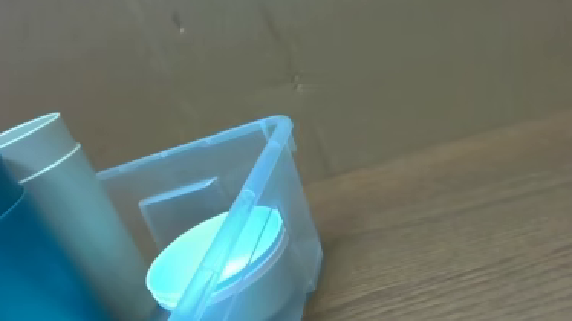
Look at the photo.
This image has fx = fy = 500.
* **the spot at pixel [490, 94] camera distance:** 22.2 in
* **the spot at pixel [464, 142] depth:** 22.7 in
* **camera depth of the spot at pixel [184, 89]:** 24.5 in
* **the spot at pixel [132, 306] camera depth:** 18.4 in
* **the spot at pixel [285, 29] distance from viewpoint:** 22.5 in
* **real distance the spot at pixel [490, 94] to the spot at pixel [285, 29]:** 9.8 in
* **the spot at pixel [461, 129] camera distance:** 23.1 in
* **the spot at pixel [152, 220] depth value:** 20.4 in
